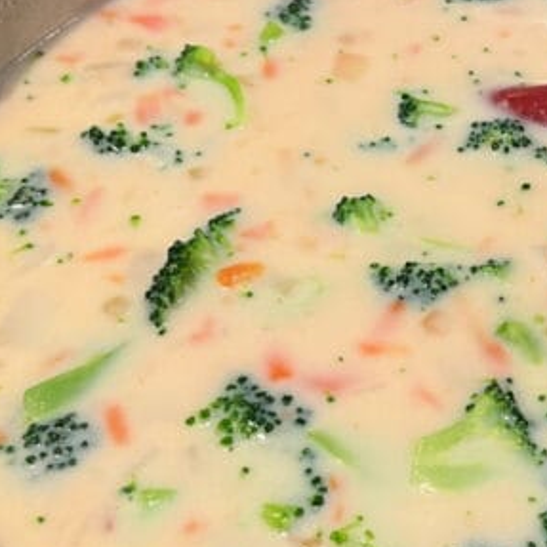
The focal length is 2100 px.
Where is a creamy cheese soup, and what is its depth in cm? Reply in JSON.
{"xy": [420, 305], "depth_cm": 56.0}
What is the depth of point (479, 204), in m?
0.59
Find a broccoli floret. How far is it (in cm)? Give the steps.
Position in the image: (429, 279)
Endpoints: (374, 284), (509, 267)
Apparent size = sqrt((509 - 374)^2 + (284 - 267)^2) = 136 px
Physical size ≈ 3.7 cm
Distance from the camera = focal length * physical size / apparent size = 2100 * 3.7 / 136 = 57.1 cm
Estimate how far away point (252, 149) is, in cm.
60.6
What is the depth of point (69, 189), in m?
0.59
